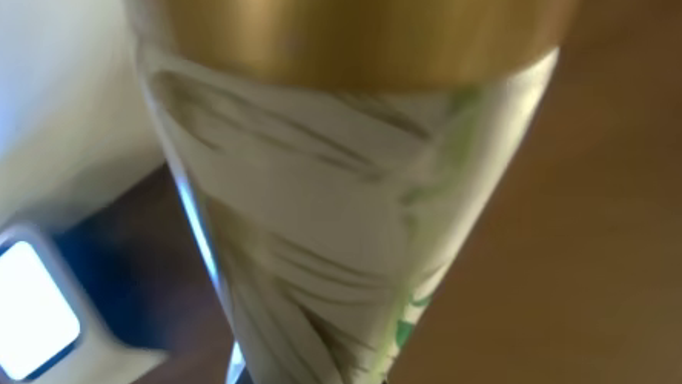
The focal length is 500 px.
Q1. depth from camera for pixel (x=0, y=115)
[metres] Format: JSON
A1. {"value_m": 0.275}

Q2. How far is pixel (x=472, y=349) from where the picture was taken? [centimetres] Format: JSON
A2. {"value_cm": 28.8}

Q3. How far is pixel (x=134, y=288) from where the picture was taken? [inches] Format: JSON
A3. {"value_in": 15.2}

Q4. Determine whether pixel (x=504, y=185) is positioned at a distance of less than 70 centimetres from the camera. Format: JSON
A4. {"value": true}

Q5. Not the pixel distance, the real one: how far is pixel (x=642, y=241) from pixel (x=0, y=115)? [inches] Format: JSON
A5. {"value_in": 14.2}

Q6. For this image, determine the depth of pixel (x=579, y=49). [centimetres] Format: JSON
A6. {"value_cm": 29.4}

